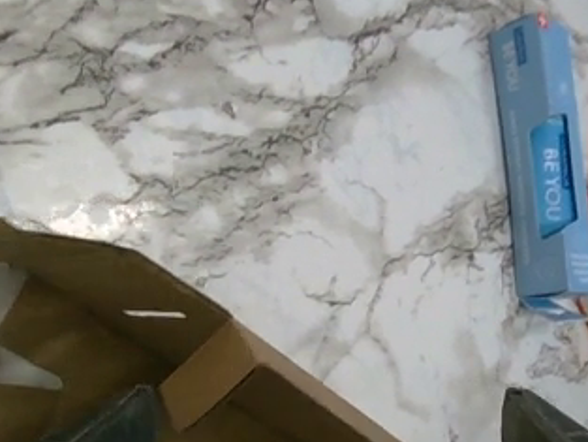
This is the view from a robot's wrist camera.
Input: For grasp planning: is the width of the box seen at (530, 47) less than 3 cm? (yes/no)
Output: no
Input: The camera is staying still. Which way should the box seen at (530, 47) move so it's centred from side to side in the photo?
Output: left
